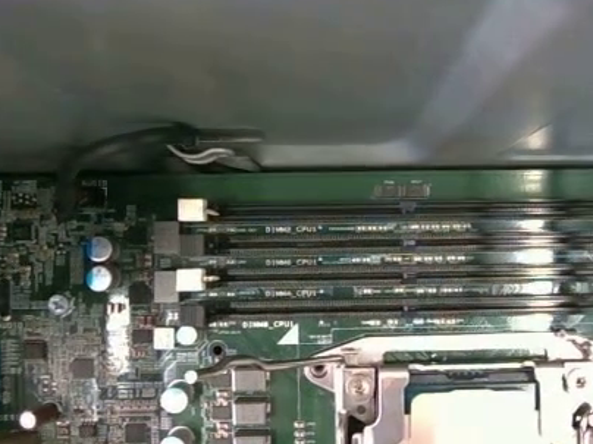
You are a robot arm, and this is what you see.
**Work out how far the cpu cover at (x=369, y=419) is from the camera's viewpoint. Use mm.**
178 mm

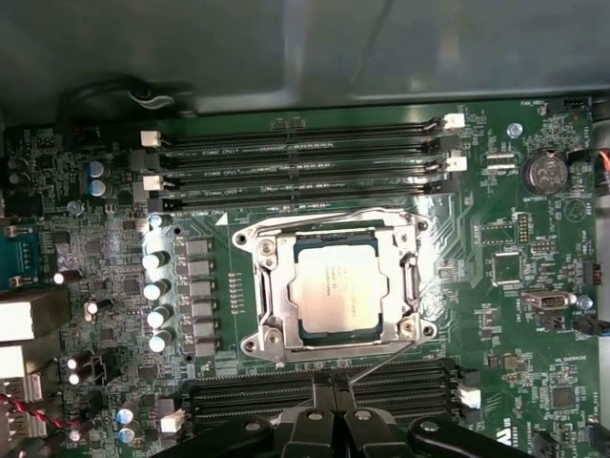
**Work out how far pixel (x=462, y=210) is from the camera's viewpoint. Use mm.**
198 mm

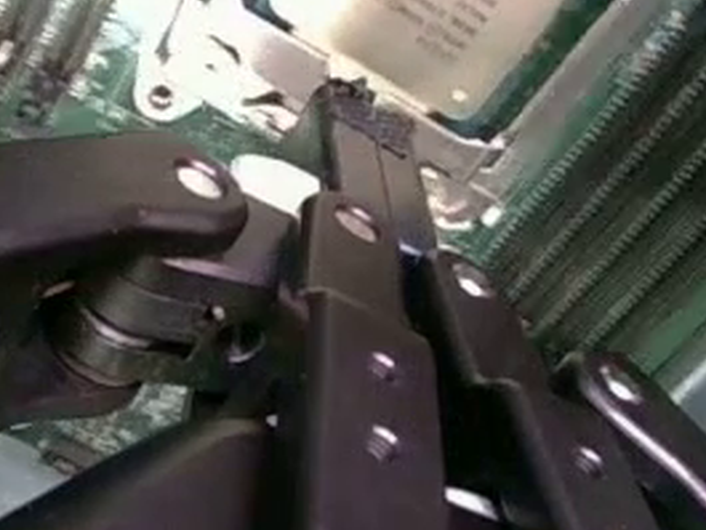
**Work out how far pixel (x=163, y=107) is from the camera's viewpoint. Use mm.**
199 mm

